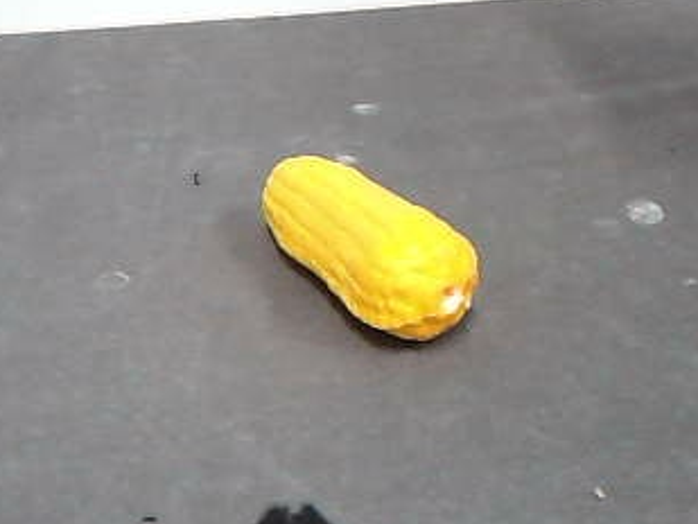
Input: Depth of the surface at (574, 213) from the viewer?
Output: 464 millimetres.
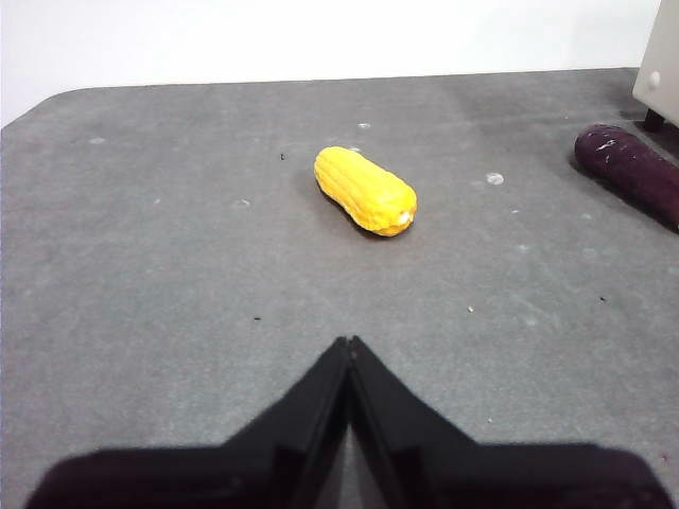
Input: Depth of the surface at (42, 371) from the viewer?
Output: 268 millimetres.
